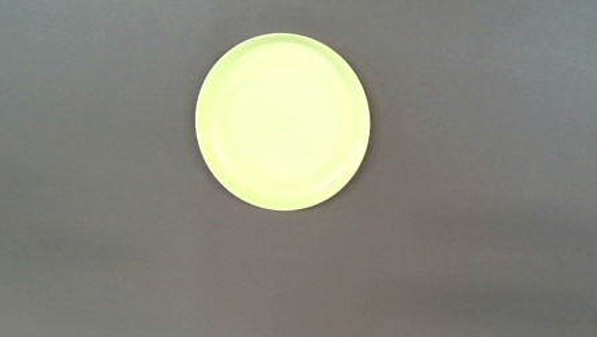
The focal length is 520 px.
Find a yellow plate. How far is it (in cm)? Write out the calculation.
Pixel: (281, 115)
Opposite edges: (282, 33), (282, 209)
Size in pixels = 209 − 33 = 176 px
Actual size ≈ 18.7 cm
Depth = focal length × actual size ÷ size in pixels = 520 × 18.7 ÷ 176 = 55.2 cm
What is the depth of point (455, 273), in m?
0.62
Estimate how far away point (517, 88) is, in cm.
54.9
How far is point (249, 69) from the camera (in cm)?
54.5
